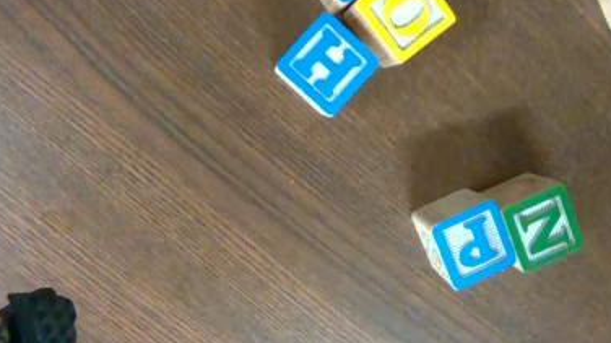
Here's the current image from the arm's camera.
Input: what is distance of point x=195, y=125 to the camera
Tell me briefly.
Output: Point x=195, y=125 sits about 23.1 cm away.
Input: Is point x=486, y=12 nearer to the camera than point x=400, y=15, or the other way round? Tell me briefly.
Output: Going with point x=400, y=15.
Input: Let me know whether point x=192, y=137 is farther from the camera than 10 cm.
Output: Yes
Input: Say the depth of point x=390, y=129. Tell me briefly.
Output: Its depth is about 23.8 cm.
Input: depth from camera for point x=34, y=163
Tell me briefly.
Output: Looks like 22.8 cm.
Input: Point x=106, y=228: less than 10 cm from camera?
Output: No
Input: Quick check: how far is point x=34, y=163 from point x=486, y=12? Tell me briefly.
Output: About 20.9 cm apart.
